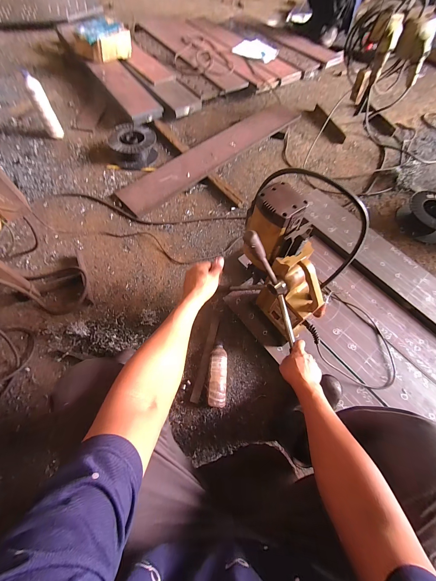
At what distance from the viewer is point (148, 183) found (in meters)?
1.334

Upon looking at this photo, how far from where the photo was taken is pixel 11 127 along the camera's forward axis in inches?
61.61

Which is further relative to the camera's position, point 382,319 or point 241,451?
point 382,319

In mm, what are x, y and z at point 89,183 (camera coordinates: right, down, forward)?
(-725, -607, 1348)

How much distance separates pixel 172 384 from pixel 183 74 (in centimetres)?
224.2

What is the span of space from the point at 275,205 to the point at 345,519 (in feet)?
1.750

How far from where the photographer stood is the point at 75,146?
148.8 centimetres

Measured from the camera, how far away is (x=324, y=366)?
2.816 ft

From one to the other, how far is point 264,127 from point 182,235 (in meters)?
1.019

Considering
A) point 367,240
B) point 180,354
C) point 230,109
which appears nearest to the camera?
point 180,354

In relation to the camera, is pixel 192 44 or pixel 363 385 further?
pixel 192 44

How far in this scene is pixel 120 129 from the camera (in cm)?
141.1

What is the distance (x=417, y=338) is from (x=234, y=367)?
0.731 meters

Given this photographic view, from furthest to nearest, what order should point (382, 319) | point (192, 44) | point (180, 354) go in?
point (192, 44)
point (382, 319)
point (180, 354)

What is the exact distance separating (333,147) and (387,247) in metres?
0.965

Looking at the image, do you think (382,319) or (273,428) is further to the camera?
(382,319)

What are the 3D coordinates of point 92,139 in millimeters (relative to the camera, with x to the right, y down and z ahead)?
(-801, -958, 1520)

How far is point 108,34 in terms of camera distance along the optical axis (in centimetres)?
166.1

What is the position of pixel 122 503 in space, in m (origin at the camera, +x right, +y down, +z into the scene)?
(-0.084, 0.187, 0.210)

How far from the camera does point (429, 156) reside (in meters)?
1.633

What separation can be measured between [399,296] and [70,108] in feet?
7.602

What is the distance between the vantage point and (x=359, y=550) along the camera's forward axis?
10.88 inches

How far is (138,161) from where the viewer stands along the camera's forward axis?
1.427 metres
